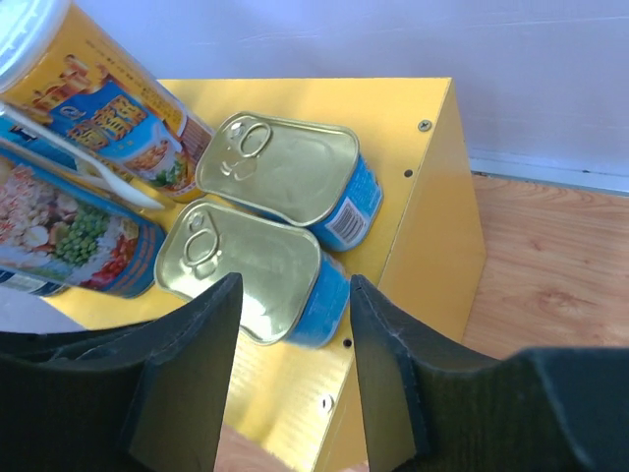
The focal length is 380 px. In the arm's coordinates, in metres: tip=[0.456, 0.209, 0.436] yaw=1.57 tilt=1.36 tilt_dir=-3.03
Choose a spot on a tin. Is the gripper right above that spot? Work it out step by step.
Tin: at (302, 174)
Going straight down, the gripper lands at: (338, 311)
Offset right in the image ≈ -0.007 m
Offset up in the image ≈ 0.065 m
Image right, in the arm's axes = (cos(yaw), sin(yaw)) = (cos(1.57), sin(1.57)) = (0.001, 1.000)
Image up, in the arm's axes = (-sin(yaw), cos(yaw)) = (-1.000, 0.001)
Move = offset right * image right + offset up * image up = -0.007 * (0.001, 1.000) + 0.065 * (-1.000, 0.001) = (-0.065, -0.007) m
New position = tip + move = (0.456, 0.209) + (-0.065, -0.007) = (0.391, 0.202) m
Distance to move = sqrt((-0.065)^2 + (-0.007)^2) = 0.065 m
Lined up (within 0.02 m)? 0.065 >= 0.02, so no
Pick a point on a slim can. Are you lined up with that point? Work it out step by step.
Slim can: at (66, 236)
Going straight down, the gripper lands at: (338, 311)
Offset right in the image ≈ -0.144 m
Offset up in the image ≈ 0.046 m
Image right, in the arm's axes = (cos(yaw), sin(yaw)) = (cos(1.57), sin(1.57)) = (0.001, 1.000)
Image up, in the arm's axes = (-sin(yaw), cos(yaw)) = (-1.000, 0.001)
Move = offset right * image right + offset up * image up = -0.144 * (0.001, 1.000) + 0.046 * (-1.000, 0.001) = (-0.046, -0.144) m
New position = tip + move = (0.456, 0.209) + (-0.046, -0.144) = (0.410, 0.065) m
Distance to move = sqrt((-0.046)^2 + (-0.144)^2) = 0.151 m
Lined up (within 0.02 m)? 0.151 >= 0.02, so no
